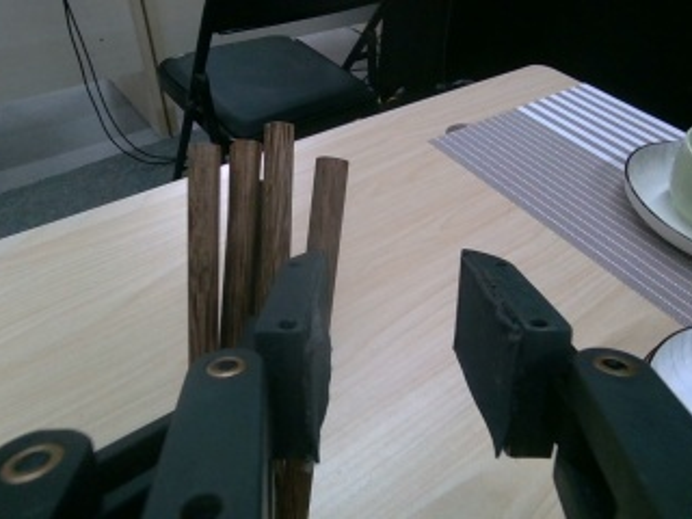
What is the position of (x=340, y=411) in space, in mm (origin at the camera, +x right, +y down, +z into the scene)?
(-3, 94, 290)

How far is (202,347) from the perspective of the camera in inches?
3.82

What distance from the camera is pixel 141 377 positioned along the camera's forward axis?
0.969ft

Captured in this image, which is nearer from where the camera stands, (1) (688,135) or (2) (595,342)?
(2) (595,342)

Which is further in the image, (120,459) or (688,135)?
(688,135)

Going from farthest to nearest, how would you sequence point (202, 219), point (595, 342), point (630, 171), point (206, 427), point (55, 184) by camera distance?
point (55, 184), point (630, 171), point (595, 342), point (202, 219), point (206, 427)

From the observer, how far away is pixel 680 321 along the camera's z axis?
1.184 feet

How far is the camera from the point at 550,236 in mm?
417

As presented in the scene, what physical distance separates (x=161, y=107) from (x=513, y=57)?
1106 millimetres

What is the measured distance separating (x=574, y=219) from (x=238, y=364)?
43.7cm

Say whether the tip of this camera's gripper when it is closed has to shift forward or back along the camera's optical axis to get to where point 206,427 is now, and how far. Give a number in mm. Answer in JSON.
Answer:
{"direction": "back", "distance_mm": 57}

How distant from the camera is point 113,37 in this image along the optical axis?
4.200 feet

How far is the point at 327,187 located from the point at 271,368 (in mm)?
39

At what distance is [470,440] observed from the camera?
284 millimetres

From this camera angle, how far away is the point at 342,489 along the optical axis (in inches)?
10.21

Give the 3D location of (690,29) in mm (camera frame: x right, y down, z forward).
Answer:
(779, -521, 1044)

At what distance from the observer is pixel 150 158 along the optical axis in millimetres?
1497

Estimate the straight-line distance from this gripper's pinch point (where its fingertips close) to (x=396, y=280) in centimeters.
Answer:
25.7

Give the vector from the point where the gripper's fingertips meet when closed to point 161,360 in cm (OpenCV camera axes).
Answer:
(-13.1, 5.8, 19.2)

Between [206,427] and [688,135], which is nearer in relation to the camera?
[206,427]

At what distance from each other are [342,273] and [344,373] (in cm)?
8.7

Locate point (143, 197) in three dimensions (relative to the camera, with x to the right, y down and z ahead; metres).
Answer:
(-0.177, -0.054, 0.410)

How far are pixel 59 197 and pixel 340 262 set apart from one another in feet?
4.201

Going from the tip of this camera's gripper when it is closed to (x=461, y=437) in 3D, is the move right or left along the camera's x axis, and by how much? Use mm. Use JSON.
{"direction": "right", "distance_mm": 60}

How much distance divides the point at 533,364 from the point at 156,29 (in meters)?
1.538

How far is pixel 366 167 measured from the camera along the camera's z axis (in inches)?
18.36

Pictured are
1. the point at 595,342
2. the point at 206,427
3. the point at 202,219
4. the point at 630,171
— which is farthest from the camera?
the point at 630,171
